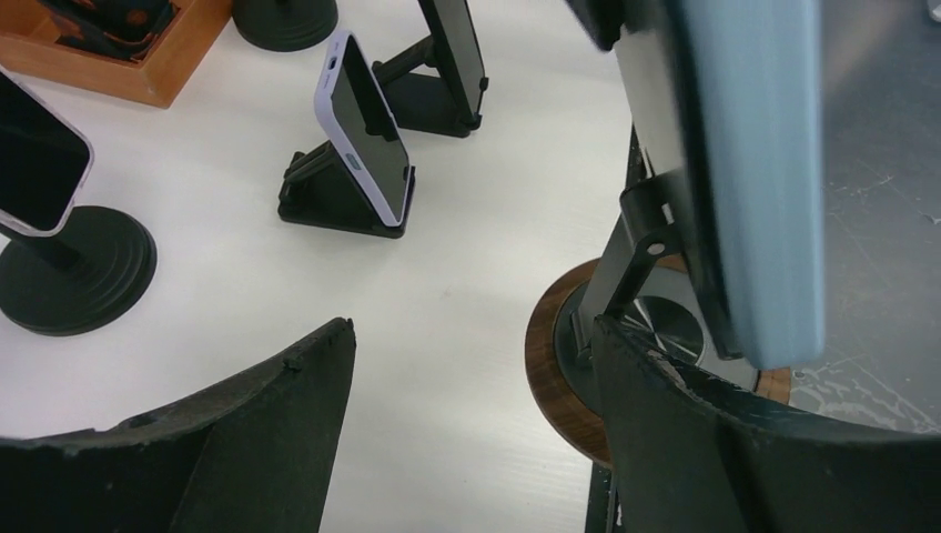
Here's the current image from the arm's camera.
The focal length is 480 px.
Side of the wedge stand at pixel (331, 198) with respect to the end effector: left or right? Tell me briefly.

Left!

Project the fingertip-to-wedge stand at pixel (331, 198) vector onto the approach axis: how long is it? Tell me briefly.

0.244 meters from the fingertips.

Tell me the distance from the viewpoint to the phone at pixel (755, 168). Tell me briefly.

Around 0.063 meters.

